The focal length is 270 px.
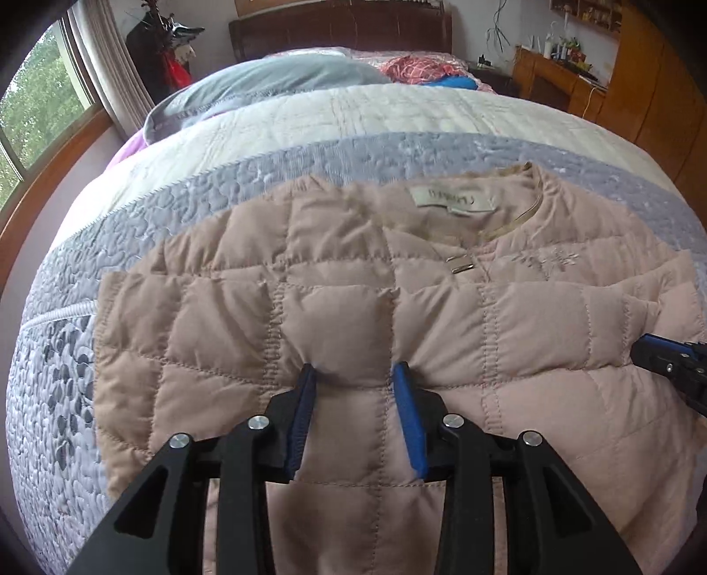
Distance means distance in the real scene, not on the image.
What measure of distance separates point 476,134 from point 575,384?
0.857 ft

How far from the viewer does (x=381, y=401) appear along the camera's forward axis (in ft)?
0.359

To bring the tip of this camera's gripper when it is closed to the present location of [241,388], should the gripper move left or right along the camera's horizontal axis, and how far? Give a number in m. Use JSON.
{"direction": "left", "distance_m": 0.049}

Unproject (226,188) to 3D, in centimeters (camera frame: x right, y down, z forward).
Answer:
(-11.5, -10.3, 21.5)

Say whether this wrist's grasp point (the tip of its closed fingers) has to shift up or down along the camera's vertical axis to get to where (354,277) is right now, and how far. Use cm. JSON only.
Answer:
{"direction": "up", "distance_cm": 4.7}

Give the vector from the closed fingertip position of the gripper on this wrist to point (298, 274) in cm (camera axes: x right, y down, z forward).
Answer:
(-2.7, -4.8, 0.7)

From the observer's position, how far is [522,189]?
6.69 inches

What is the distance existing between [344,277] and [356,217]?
0.043 metres

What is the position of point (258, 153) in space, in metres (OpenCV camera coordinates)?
(-0.098, -0.153, 0.241)

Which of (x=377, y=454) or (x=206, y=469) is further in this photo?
(x=377, y=454)

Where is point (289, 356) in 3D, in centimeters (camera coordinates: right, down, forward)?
(-2.8, 2.5, 11.8)

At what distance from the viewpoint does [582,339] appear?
0.098 m

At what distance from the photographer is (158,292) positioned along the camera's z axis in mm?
127

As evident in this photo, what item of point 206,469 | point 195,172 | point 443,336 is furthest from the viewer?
point 195,172

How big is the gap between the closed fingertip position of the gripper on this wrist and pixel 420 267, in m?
0.064

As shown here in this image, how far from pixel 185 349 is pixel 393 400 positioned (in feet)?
0.332

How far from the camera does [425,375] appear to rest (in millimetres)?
112

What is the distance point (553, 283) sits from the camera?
11.5 cm

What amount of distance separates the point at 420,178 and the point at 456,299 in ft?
0.392

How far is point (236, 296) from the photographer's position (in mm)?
128

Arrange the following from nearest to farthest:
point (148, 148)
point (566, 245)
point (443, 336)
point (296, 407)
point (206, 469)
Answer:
point (206, 469) < point (296, 407) < point (443, 336) < point (566, 245) < point (148, 148)

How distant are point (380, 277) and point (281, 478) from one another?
100 millimetres

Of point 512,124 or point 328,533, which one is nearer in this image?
point 328,533

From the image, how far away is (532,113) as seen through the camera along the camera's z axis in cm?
28.1

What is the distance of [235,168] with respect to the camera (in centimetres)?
23.0

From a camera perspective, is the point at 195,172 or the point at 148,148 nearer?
the point at 195,172
